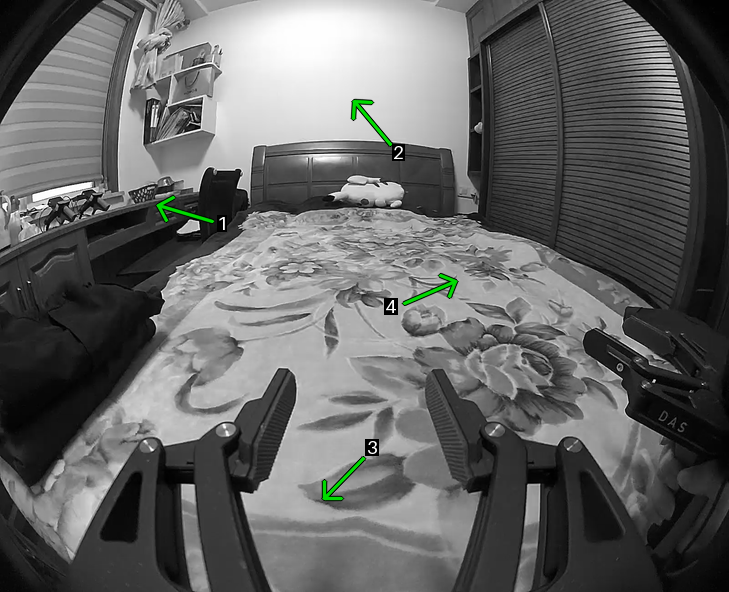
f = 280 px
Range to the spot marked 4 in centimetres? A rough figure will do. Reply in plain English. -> Along the camera's viewing axis, the spot marked 4 is 68 cm out.
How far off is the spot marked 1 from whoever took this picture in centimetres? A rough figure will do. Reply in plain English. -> From where the picture was taken, the spot marked 1 is about 125 cm away.
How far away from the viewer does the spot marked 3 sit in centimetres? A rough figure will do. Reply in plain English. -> The spot marked 3 has a depth from the camera of 19 cm.
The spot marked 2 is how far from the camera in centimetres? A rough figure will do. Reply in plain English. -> The camera sees the spot marked 2 at a depth of 168 cm.
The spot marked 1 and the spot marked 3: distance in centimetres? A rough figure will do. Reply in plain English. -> Going straight from the spot marked 1 to the spot marked 3 covers 175 cm.
